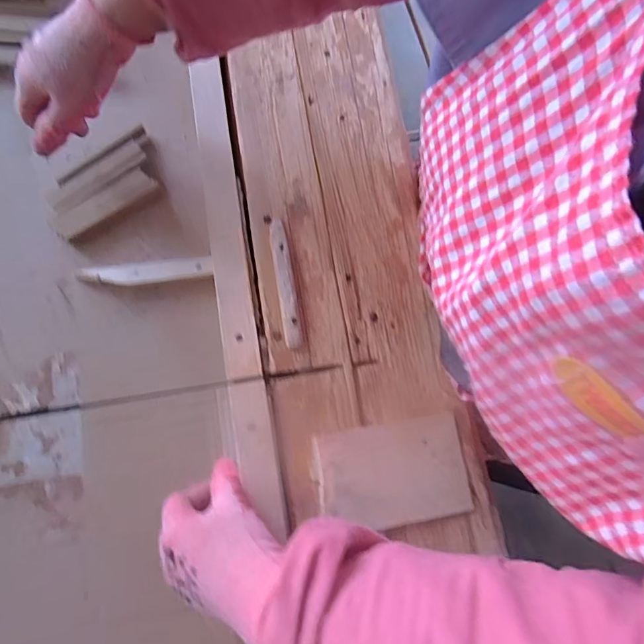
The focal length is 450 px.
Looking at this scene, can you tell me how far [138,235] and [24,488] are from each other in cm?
25.3

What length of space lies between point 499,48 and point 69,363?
1.368ft

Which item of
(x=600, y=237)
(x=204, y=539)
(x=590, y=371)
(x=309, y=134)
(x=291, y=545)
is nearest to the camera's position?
(x=600, y=237)

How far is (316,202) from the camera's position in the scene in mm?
428

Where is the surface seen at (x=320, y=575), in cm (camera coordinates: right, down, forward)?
(-0.3, 13.9, 26.2)

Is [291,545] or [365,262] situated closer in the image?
[291,545]

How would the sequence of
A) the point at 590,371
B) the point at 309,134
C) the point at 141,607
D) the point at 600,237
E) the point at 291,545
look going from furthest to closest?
the point at 309,134 > the point at 141,607 > the point at 291,545 > the point at 590,371 > the point at 600,237

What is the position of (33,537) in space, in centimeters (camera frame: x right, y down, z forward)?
(-25.5, 18.7, 38.9)

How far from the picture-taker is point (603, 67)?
0.538 ft

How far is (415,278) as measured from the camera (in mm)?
435

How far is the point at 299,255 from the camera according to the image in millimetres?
407

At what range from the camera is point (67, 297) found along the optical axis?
1.383 feet

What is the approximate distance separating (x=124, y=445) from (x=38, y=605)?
0.14 m

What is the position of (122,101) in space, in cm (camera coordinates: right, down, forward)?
(-22.8, -25.1, 47.0)

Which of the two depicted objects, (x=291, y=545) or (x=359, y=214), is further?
(x=359, y=214)

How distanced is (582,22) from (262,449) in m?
0.34

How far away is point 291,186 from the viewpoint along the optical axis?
1.389 feet

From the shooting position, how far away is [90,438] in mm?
407

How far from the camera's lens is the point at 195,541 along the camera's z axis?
312 millimetres

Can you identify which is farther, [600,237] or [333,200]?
[333,200]

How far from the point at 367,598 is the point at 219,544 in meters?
0.10

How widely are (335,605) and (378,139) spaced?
400 mm

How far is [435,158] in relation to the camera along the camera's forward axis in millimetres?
245
